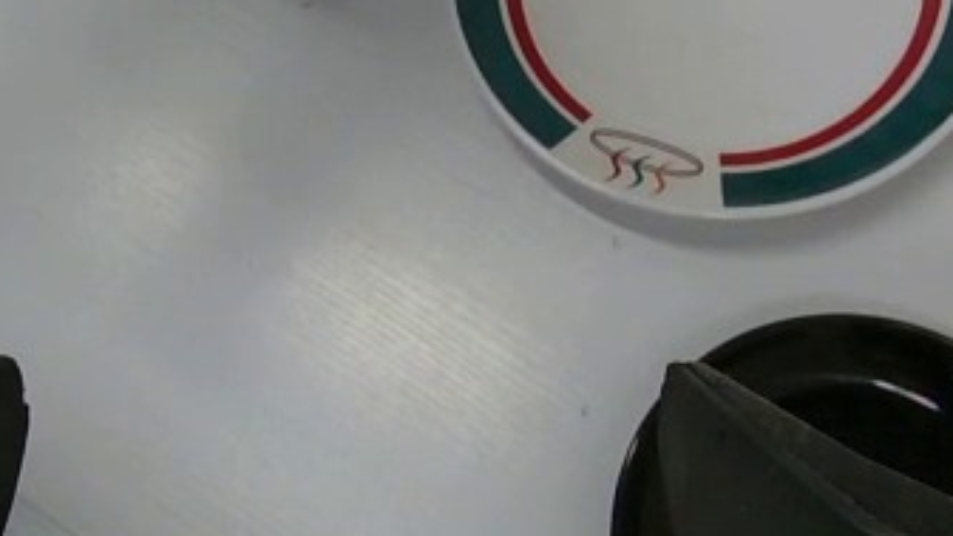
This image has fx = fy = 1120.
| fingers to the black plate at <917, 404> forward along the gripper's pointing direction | 11 cm |
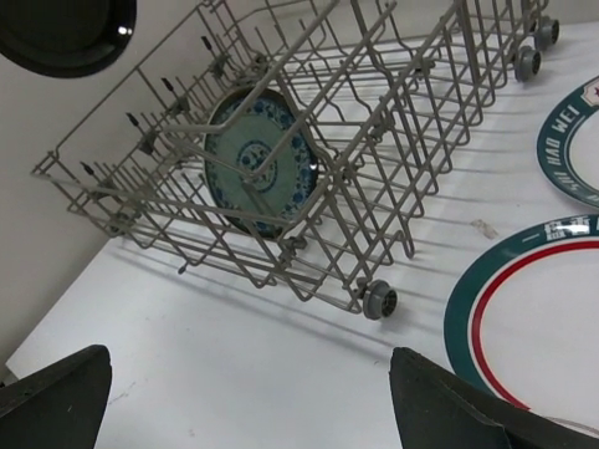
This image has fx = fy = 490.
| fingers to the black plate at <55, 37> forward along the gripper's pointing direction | 37 cm |
